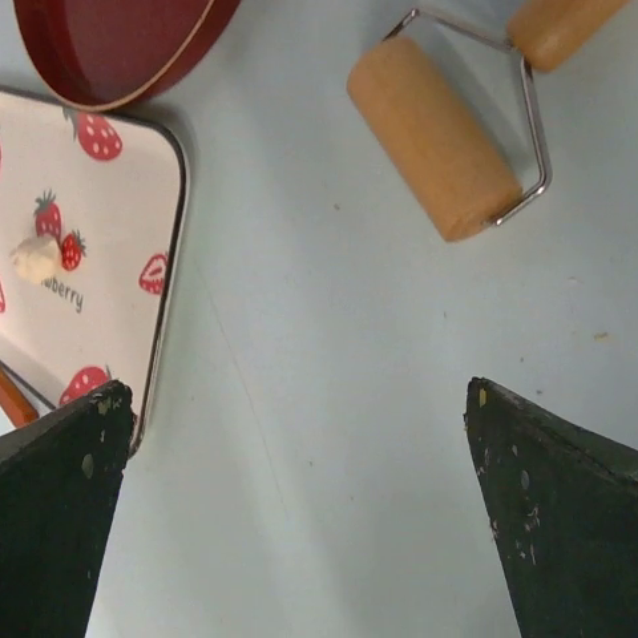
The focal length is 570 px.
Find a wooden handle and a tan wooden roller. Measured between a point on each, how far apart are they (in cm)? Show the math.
Wooden handle: pixel (532, 29), depth ~ 22.6 cm
Tan wooden roller: pixel (422, 122), depth ~ 24.8 cm
Gap in the image plane ~ 5.0 cm
Depth gap = 24.8 - 22.6 = 2.2 cm
Distance = sqrt(gap in the image plane**2 + depth gap**2) = sqrt(5.0**2 + 2.2**2) = 5.5 cm
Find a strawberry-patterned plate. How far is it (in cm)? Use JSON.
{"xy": [73, 176], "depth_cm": 49.2}
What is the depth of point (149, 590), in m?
0.468
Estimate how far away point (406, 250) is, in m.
0.300
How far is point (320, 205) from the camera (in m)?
0.332
